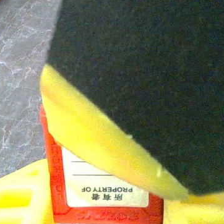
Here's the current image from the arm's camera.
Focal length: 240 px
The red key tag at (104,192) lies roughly 0.023 m from the fingertips.
